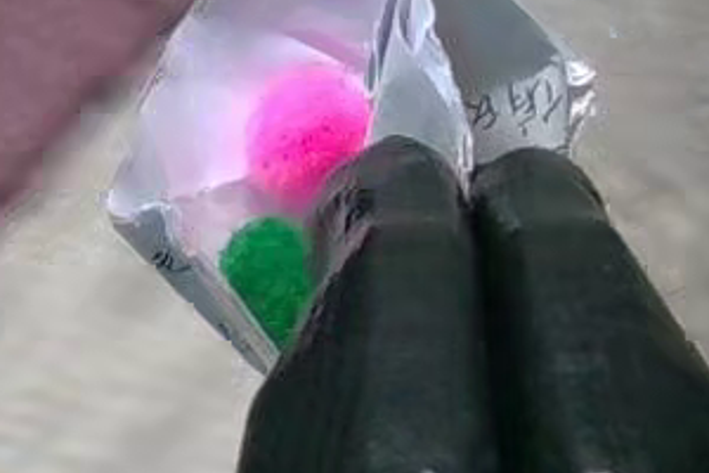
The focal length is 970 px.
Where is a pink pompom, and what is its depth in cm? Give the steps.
Pixel: (313, 117)
Opposite edges: (254, 181), (352, 78)
Size in the image = sqrt((352 - 254)^2 + (181 - 78)^2) = 142 px
Real size: about 1.8 cm
Distance = focal length * real size / size in the image = 970 * 1.8 / 142 = 12.3 cm
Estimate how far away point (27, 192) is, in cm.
65.3
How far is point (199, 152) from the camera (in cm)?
12.8
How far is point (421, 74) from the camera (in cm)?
11.9
